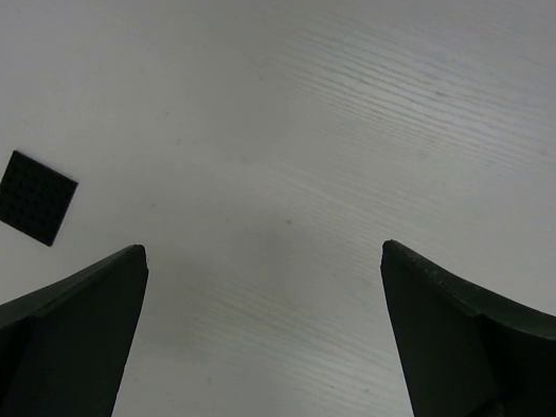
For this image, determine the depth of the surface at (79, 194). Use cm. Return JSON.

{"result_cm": 27}

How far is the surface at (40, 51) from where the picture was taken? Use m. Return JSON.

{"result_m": 0.26}

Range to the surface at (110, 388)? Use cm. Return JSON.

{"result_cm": 12}

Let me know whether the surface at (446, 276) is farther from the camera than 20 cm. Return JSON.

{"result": false}

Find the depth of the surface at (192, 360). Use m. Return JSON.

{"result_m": 0.28}

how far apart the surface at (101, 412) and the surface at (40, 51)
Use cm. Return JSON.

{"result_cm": 24}

